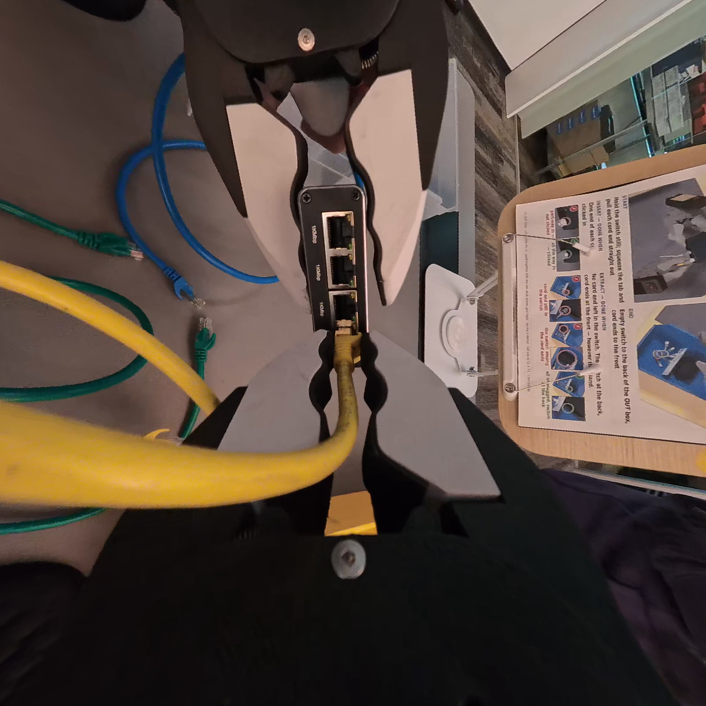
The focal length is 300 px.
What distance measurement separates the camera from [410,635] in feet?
0.138

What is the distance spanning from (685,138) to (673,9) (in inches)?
45.99

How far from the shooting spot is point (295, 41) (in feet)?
0.343

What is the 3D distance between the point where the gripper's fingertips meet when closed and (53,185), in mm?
253

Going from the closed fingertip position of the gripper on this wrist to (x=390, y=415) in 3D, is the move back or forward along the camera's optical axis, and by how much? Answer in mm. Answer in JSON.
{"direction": "back", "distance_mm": 61}

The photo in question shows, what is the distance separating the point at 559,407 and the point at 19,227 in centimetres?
51.0

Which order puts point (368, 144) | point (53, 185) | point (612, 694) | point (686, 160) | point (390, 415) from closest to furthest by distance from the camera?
point (612, 694) < point (390, 415) < point (368, 144) < point (53, 185) < point (686, 160)

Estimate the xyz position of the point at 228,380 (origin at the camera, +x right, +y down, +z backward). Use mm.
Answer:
(-119, 26, -284)

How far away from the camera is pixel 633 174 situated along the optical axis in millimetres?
337

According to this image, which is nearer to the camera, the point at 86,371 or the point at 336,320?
the point at 336,320

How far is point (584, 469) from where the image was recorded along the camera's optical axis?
338.8 cm

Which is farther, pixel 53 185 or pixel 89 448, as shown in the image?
pixel 53 185

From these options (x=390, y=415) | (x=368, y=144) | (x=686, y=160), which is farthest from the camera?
(x=686, y=160)

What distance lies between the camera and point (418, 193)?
5.00 inches

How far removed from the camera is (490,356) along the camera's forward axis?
2144mm

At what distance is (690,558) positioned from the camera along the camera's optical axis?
0.375 m

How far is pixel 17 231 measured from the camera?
20.1 cm

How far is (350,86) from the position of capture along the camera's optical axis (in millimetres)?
128

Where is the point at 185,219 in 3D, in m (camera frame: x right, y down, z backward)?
(-0.151, -0.121, -0.269)

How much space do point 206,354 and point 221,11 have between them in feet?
0.713

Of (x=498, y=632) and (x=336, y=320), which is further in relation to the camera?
(x=336, y=320)

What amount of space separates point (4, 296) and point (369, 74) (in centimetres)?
26.0

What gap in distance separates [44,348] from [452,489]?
0.910 feet

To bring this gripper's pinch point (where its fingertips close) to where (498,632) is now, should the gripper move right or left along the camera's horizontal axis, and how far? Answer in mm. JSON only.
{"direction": "right", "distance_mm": 22}

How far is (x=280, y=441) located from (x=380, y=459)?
1.03 inches

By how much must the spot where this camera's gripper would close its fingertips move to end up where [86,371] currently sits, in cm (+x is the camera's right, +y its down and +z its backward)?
(-19.6, 2.0, -7.4)

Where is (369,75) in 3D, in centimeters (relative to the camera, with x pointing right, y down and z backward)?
(0.7, -11.1, -11.9)
